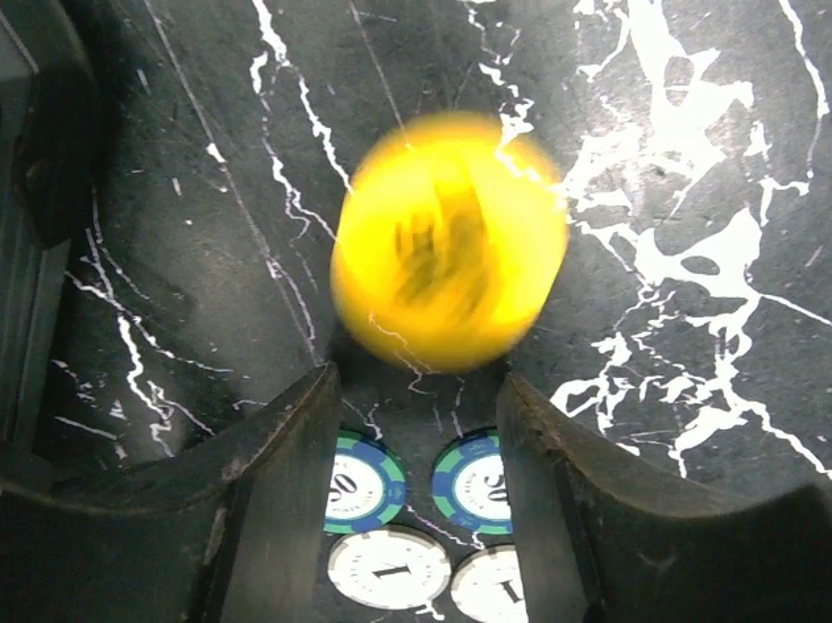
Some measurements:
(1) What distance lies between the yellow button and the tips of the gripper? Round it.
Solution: 4 cm.
